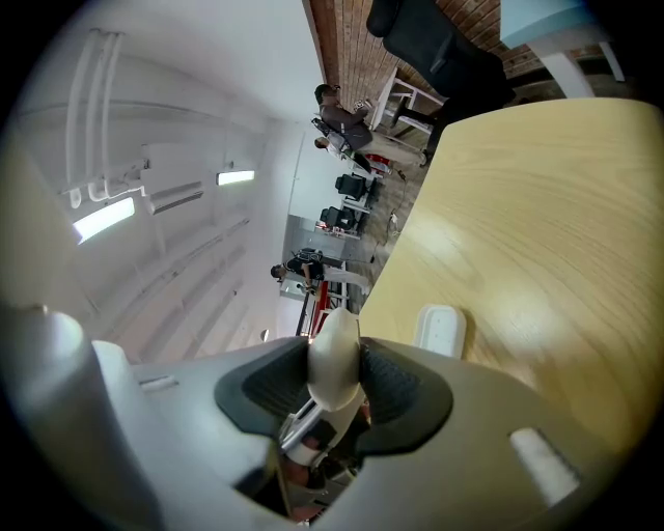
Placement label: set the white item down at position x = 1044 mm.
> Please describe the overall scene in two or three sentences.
The photograph shows an indoor workspace, seen sideways through a wide-angle lens, with a gripper holding a pale, rounded object in the foreground. A light wooden tabletop with a small white item on it lies to the right. People, dark chairs and a white ceiling with lights and pipes are visible in the background.
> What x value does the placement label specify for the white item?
1044 mm
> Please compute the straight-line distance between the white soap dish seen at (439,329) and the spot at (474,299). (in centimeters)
6.9 centimeters
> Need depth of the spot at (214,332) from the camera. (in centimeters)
422.5 centimeters
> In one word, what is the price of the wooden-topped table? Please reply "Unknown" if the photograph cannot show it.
Unknown
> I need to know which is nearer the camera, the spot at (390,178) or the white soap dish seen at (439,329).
the white soap dish seen at (439,329)
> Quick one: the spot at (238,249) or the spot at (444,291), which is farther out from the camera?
the spot at (238,249)
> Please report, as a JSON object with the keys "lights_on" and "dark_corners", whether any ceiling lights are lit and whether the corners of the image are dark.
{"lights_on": true, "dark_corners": true}
